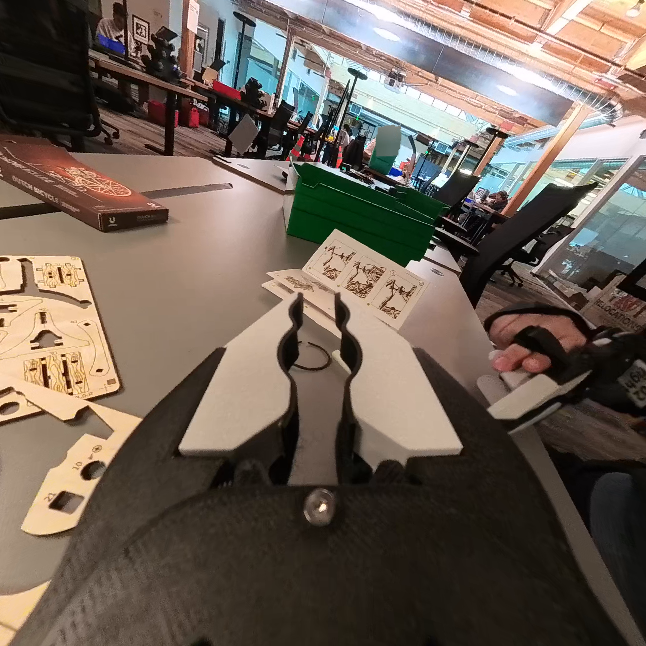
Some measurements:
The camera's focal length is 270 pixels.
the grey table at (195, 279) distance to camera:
292 mm.
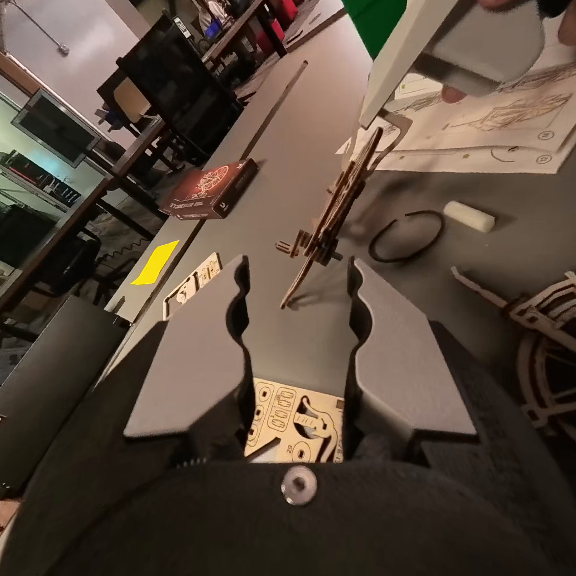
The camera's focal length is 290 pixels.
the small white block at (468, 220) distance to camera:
153 mm.
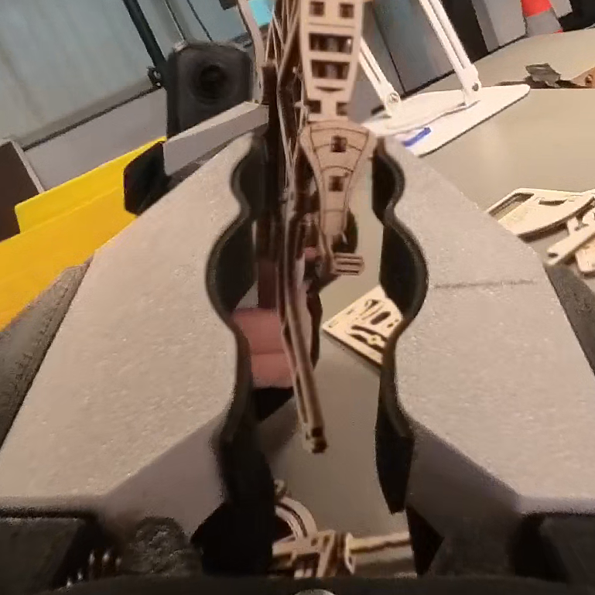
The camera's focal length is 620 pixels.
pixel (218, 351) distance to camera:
83 mm.
